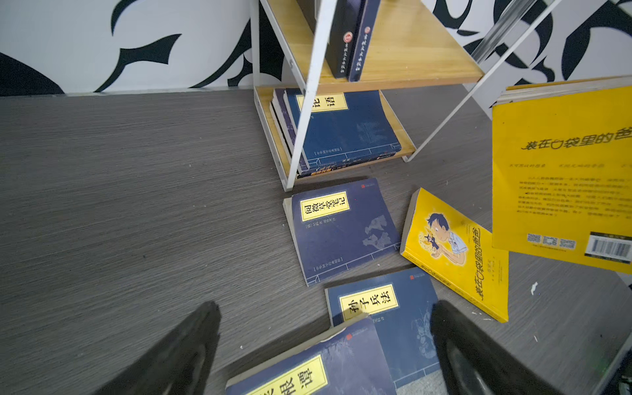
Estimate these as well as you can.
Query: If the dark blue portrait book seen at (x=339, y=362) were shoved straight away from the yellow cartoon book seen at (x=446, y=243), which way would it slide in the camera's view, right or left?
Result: left
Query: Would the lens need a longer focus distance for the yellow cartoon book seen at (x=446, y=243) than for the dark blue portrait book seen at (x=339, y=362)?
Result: yes
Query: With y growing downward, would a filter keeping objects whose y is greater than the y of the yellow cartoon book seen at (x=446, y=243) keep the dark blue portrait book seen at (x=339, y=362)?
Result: yes
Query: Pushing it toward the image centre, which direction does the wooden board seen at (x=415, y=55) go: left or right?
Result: left
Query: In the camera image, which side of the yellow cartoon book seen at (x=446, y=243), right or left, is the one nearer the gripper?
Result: left
